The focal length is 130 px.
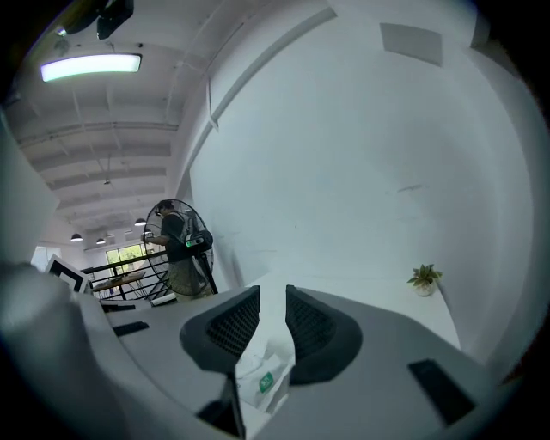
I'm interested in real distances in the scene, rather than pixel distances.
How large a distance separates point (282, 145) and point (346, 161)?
316 millimetres

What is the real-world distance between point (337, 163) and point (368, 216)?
22.1 cm

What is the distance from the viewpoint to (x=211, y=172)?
111.3cm

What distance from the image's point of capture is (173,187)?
2502 mm

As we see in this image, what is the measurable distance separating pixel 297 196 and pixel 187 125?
209.4cm

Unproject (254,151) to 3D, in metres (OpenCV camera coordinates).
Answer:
(-0.115, -0.411, 0.701)

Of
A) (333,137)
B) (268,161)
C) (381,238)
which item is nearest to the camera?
(381,238)

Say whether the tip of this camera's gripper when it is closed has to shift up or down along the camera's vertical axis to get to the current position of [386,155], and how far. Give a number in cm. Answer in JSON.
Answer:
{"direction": "up", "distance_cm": 26.8}

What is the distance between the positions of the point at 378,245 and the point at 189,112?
2582 millimetres

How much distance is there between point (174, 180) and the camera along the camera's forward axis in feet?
7.357

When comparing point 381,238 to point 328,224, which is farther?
point 328,224

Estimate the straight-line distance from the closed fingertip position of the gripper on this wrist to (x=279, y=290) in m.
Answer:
0.487

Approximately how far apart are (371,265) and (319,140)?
0.518 metres

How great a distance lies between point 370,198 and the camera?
0.374 m

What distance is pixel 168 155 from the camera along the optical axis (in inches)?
103.15

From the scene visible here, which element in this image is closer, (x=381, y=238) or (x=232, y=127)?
(x=381, y=238)

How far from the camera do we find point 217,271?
1.380 meters

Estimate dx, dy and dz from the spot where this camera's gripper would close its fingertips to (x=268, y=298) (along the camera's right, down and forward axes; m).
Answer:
(-0.017, 0.256, 0.375)

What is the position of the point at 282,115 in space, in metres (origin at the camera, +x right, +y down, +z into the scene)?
(0.039, -0.528, 0.539)

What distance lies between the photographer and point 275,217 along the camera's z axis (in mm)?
674

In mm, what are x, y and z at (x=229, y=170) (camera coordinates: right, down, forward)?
(-330, -382, 901)

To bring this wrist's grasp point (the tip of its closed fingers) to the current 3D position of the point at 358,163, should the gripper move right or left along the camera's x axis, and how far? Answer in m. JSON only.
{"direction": "right", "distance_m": 0.296}

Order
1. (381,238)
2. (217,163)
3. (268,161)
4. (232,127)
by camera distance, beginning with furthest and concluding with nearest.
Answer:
1. (217,163)
2. (232,127)
3. (268,161)
4. (381,238)

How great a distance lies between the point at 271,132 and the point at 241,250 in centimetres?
79.2

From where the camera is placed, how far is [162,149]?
2409 millimetres

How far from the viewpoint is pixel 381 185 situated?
1.131ft
